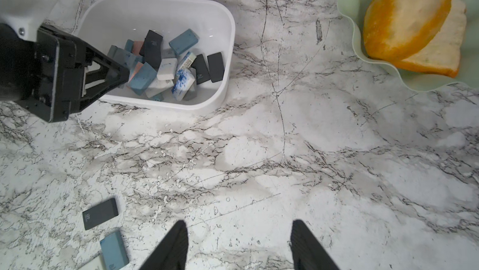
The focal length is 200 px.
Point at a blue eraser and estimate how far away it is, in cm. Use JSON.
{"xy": [186, 40], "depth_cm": 35.7}
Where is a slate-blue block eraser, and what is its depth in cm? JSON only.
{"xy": [111, 244], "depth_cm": 28.4}
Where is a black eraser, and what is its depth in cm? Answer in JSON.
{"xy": [103, 212], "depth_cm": 29.8}
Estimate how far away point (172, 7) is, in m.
0.330
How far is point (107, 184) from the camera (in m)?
0.316
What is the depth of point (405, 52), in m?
0.281
